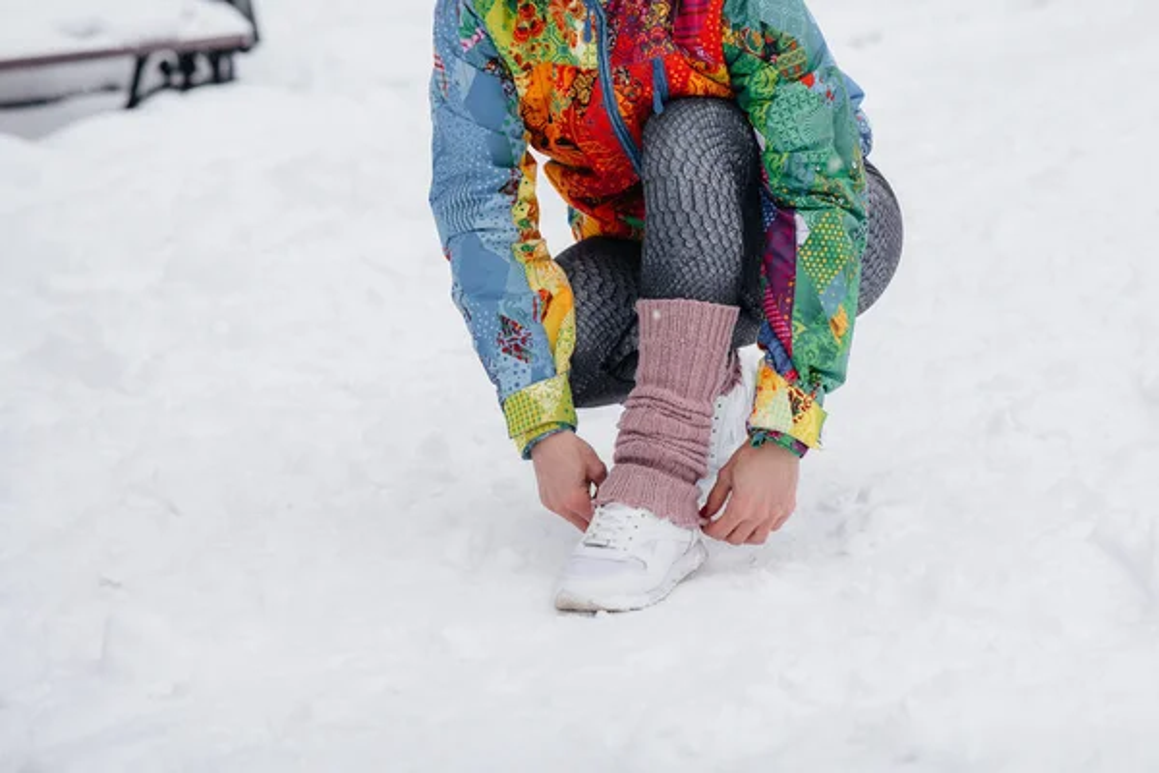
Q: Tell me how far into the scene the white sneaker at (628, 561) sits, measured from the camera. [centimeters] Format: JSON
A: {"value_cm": 198.3}
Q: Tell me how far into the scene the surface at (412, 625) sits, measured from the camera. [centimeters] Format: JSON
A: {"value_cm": 200.0}
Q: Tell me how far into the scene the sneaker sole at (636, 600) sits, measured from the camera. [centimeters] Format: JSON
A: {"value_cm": 199.0}
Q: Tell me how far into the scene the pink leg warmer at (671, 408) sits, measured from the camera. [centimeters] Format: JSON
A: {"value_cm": 200.3}
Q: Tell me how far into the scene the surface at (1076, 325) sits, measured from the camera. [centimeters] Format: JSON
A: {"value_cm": 253.8}
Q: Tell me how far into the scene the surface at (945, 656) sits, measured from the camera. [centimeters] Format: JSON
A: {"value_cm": 181.8}
